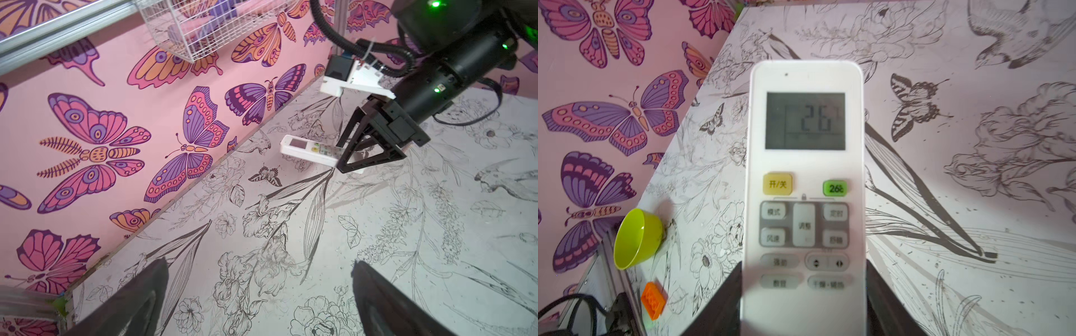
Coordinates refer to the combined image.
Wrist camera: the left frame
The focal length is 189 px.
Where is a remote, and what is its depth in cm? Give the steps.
Location: (308, 152)
Edge pixels: (308, 161), (313, 140)
Apparent size = √((313 - 308)² + (161 - 140)²) = 22 px
Actual size ≈ 3.6 cm
Distance = focal length × actual size / apparent size = 189 × 3.6 / 22 = 30.9 cm
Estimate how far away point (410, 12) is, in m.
0.193
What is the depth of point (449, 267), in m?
0.322
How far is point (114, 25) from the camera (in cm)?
34.5
